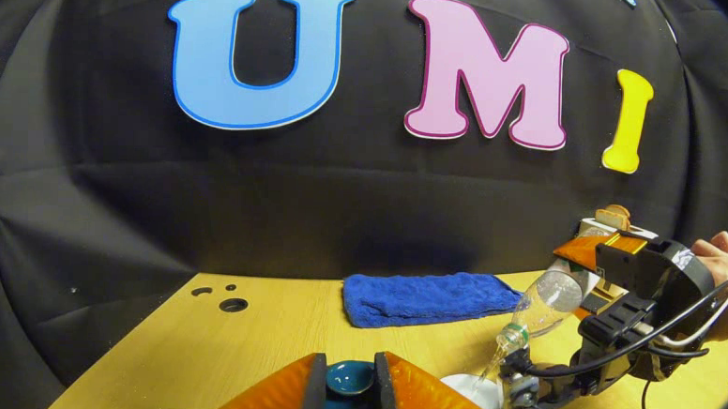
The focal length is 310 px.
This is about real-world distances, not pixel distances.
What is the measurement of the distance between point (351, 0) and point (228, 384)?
26.17 inches

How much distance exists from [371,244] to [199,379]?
0.41m

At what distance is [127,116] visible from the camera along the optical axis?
414 mm

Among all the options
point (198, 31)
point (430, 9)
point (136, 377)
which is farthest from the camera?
point (430, 9)

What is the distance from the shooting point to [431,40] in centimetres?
44.2

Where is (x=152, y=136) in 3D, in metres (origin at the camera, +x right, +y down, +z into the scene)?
(-0.378, -0.146, 0.440)

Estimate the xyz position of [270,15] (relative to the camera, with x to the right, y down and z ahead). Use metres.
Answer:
(-0.148, -0.360, 0.394)

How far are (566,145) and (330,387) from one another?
2.138 ft

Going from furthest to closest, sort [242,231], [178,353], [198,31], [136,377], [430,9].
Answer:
[242,231], [430,9], [198,31], [178,353], [136,377]

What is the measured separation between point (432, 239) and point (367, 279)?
0.16 meters

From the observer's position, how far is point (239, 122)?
0.44 meters

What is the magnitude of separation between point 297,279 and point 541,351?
50.2cm

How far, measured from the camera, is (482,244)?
1.968 ft

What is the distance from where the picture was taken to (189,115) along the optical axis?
42.7 cm

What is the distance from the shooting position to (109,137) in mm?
419

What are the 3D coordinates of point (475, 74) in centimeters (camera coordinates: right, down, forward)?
(19.8, -26.3, 46.9)

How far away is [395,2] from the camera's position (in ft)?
1.36

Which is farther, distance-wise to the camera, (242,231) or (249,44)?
(242,231)

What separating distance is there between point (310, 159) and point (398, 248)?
0.26m

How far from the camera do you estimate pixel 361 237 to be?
0.57 meters

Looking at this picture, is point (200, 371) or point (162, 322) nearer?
point (200, 371)

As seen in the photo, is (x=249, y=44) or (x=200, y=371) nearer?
(x=200, y=371)

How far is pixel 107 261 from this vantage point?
486mm
